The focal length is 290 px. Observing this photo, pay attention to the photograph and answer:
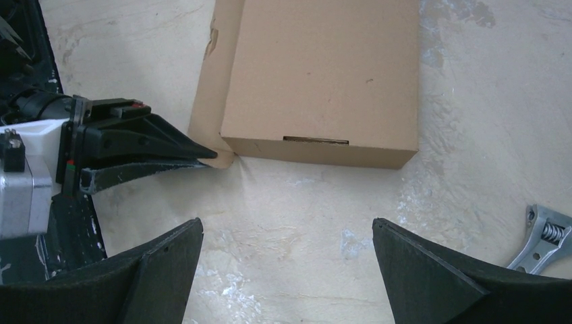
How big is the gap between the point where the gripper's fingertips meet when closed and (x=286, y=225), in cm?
16.7

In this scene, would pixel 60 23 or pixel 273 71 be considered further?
pixel 60 23

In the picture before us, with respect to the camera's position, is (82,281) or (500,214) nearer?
(82,281)

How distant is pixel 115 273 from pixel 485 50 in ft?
1.348

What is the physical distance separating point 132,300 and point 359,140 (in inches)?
8.54

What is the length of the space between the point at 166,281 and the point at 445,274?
0.090 m

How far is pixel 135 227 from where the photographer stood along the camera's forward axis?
0.328 m

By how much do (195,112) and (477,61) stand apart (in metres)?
0.334

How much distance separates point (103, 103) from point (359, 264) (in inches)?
10.99

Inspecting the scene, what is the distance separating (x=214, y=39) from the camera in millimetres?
364

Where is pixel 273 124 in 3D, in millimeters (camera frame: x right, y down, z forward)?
(-17, -39, 274)

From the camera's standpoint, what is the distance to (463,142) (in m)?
0.313

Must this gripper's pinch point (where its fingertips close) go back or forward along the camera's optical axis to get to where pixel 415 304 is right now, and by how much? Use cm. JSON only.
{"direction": "back", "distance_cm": 4.9}

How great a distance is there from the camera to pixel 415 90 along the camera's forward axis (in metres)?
0.268

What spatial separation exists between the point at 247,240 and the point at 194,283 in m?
0.071

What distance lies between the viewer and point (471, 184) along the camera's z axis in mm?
301

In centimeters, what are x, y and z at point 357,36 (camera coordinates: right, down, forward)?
(6.5, -12.8, 28.8)

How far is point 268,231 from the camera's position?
31.1 centimetres

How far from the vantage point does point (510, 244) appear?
283 mm

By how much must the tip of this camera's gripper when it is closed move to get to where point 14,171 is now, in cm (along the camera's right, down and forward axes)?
(-15.9, -2.3, 2.0)

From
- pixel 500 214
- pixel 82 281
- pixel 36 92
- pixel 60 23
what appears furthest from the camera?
pixel 60 23

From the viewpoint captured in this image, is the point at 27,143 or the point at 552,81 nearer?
the point at 27,143

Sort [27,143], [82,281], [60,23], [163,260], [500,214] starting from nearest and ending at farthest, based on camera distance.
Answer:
1. [82,281]
2. [163,260]
3. [27,143]
4. [500,214]
5. [60,23]

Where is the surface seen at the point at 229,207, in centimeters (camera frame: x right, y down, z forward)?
(-6.8, 4.5, 32.2)

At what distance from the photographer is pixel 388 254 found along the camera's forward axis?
0.125 meters

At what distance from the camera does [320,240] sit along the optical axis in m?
0.303

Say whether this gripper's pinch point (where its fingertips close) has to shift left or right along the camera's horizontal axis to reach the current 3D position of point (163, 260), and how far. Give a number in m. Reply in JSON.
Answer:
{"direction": "left", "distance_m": 0.043}
